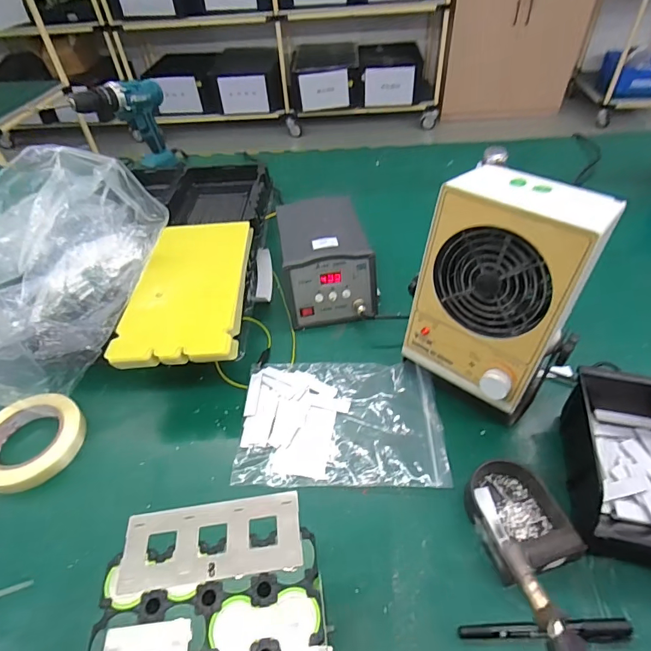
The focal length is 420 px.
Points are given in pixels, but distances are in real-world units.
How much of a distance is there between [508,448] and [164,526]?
36.5 cm

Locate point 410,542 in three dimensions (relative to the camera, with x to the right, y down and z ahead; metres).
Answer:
(0.082, 0.210, 0.408)

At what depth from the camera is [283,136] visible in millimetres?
2502

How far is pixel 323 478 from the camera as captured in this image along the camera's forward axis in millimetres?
452

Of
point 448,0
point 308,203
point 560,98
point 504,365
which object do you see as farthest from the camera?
point 560,98

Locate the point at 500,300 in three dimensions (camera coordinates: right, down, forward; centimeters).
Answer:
(16.9, -2.5, 40.7)

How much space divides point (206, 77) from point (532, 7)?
1.779 m

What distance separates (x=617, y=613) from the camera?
1.179 ft

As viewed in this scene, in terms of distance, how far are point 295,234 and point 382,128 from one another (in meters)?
2.175

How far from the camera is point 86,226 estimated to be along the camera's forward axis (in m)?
0.573

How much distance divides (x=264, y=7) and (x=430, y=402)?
2.390m

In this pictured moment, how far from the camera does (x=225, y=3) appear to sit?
6.971ft

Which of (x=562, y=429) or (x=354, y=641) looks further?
(x=562, y=429)

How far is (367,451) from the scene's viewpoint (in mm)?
470

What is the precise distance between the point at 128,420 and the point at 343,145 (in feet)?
7.807

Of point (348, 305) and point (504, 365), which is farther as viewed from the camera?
point (348, 305)

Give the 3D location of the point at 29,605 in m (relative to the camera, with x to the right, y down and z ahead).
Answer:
(-0.269, 0.255, 0.384)

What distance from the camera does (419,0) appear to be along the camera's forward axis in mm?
2061

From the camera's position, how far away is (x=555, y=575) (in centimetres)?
37.5

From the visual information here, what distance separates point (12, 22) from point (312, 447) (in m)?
2.002

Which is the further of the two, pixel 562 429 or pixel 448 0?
pixel 448 0

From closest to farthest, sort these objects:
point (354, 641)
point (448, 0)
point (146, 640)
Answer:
point (146, 640)
point (354, 641)
point (448, 0)

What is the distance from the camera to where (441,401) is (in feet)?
1.652
